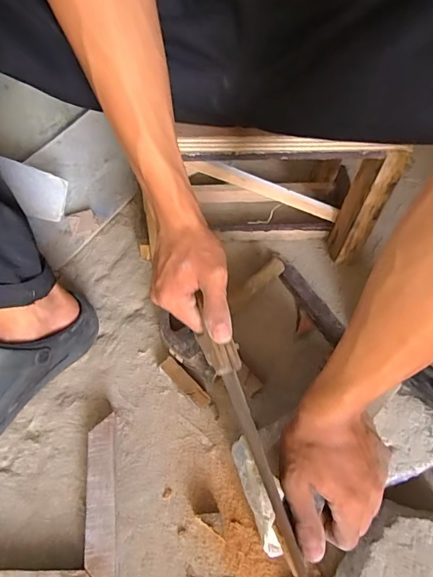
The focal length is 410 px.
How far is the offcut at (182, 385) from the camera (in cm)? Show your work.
Edge pixels: (163, 360), (206, 406)
Real size ≈ 8.1 cm
Size in the image = √((206 - 163)² + (406 - 360)²) = 63 px
Distance = focal length × real size / size in the image = 410 × 8.1 / 63 = 52.7 cm
